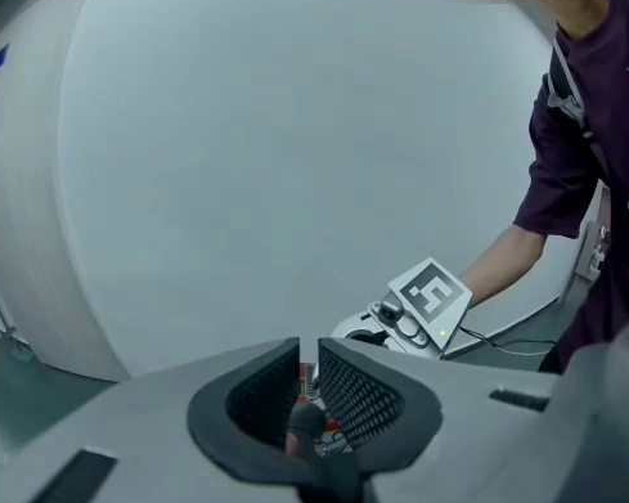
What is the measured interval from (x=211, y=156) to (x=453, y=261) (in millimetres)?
993

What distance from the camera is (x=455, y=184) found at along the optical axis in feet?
2.02

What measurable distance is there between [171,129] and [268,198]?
323mm

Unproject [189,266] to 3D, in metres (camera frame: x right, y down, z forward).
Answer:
(-0.374, 0.048, 0.522)

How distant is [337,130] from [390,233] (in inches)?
14.52

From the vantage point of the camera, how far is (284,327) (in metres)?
0.69

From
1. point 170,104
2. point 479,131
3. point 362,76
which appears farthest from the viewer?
point 479,131

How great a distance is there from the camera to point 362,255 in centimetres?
64.8

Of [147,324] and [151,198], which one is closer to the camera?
[151,198]

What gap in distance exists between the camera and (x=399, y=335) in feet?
0.69

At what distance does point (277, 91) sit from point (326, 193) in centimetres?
30.3

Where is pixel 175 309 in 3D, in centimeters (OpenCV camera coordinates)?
(-47.3, 20.1, 56.6)

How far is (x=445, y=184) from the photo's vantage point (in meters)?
0.60

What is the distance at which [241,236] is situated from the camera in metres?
0.53

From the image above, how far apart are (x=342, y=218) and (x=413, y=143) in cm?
33.2

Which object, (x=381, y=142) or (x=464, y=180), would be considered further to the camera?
(x=464, y=180)

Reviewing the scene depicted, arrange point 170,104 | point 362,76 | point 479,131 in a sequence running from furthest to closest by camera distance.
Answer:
point 479,131, point 362,76, point 170,104

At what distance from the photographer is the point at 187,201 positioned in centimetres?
45.6

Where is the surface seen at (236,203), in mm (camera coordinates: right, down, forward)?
(-210, -127, 488)

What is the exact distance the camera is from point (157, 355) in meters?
0.62

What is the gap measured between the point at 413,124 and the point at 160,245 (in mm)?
848

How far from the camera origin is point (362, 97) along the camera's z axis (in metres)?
0.45

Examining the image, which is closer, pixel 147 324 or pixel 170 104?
pixel 170 104
